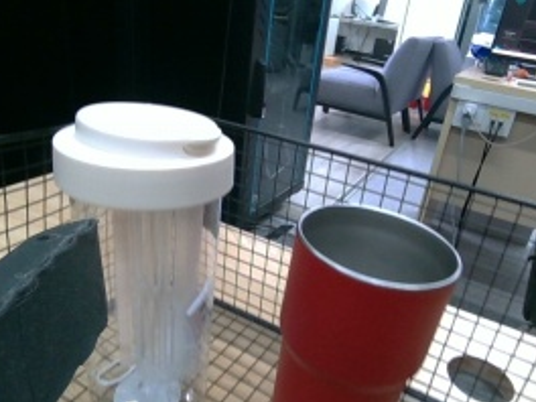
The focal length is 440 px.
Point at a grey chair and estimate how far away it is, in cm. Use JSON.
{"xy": [380, 80], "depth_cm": 318.6}
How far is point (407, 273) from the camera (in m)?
0.259
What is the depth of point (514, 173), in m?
1.362
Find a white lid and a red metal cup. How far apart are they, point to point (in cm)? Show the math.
White lid: at (145, 163), depth ~ 18.5 cm
Red metal cup: at (366, 319), depth ~ 20.0 cm
Offset across the image ~ 11.8 cm
Depth offset = 20.0 - 18.5 = 1.5 cm
Straight-line distance = sqrt(offset across the image**2 + depth offset**2) = sqrt(11.8**2 + 1.5**2) = 11.9 cm
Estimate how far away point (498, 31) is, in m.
1.596
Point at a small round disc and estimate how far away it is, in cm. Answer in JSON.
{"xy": [480, 378], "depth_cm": 34.5}
